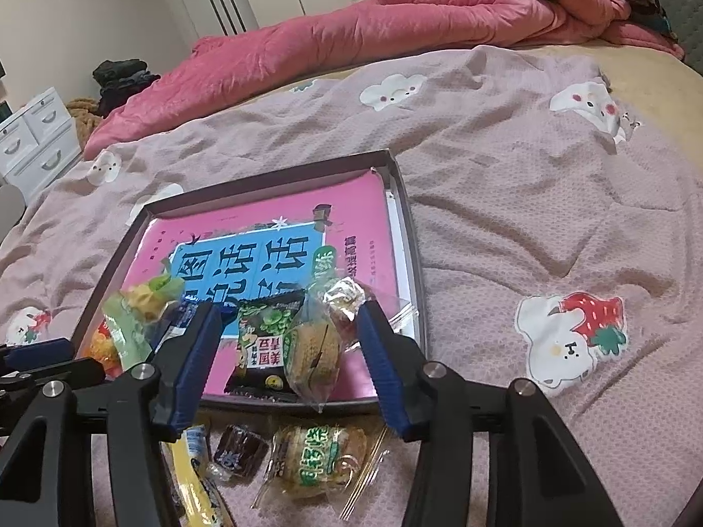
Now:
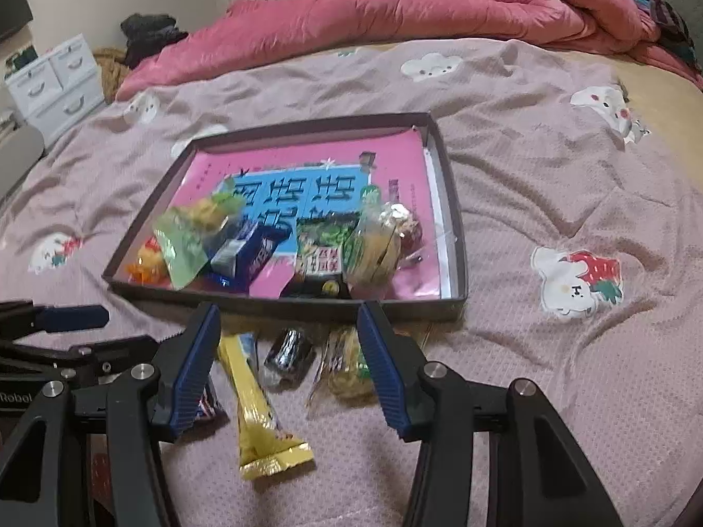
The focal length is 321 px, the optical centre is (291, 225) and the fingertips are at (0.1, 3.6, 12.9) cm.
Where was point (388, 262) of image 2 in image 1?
[327, 360]
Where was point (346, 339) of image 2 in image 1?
[290, 441]
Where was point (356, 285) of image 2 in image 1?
[296, 383]
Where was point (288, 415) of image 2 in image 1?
[241, 510]
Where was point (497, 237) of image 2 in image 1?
[472, 296]
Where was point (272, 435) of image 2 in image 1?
out of view
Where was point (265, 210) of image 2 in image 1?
[214, 284]
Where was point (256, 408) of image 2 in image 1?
[200, 509]
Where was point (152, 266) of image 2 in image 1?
[105, 353]
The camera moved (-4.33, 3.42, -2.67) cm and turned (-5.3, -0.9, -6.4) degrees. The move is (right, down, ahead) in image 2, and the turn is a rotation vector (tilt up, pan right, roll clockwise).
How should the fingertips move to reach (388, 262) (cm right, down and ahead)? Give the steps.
Match in image 1: (327, 360)
Lens distortion: small
With the camera's turn undone = (327, 360) rotated by (5.3, 0.9, 6.4) degrees = (318, 330)
Disparity in x = 318 - 388 = -70 px
Pixels from centre = 318 - 291 = 27 px
Depth = (focal length · move right - pixels from centre · move ahead) / disparity = (321 · (-4.33) - 27 · (-2.67)) / (-70) = (-1389.93 - (-72.09)) / (-70) = -1317.84 / (-70) = 18.8 cm
Right of the camera ≈ 5.9 cm
Down from the camera ≈ 2.3 cm
Offset = (right, down, depth) - fingertips = (5.9, 2.3, 18.8) - (0.1, 3.6, 12.9) = (5.8, -1.3, 5.9) cm
If I closed now, would that point be between the fingertips? no
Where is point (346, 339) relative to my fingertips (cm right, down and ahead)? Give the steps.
Match in image 1: (290, 441)
Lens distortion: too large to triangulate
Estimated depth ≈ 18.2 cm
Right of the camera ≈ 3.3 cm
Down from the camera ≈ 6.8 cm
Offset = (right, down, depth) - fingertips = (3.3, 6.8, 18.2) - (0.1, 3.6, 12.9) = (3.2, 3.2, 5.3) cm
If I closed now, would that point be between the fingertips? no
